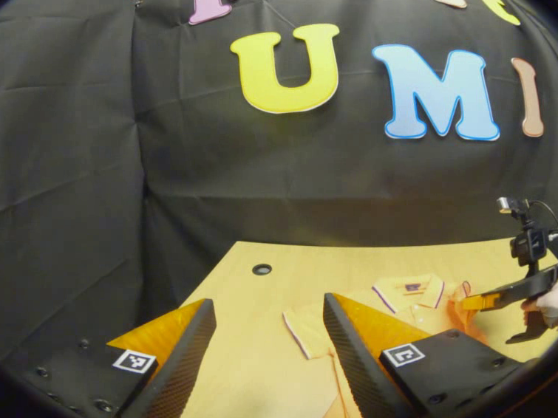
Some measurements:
camera-to-pixel column 363, row 94 distance ... 72.9 centimetres
viewer distance to pixel column 358, row 114 ... 76.0 centimetres
camera proximity pixel column 104, row 114 vs pixel column 185, row 270 ... Pixel column 104, row 114
pixel column 99, row 83 range from camera ... 73.1 centimetres
camera depth of pixel column 298, row 338 ... 52.8 centimetres
pixel column 157, row 307 depth estimate ... 114.5 centimetres
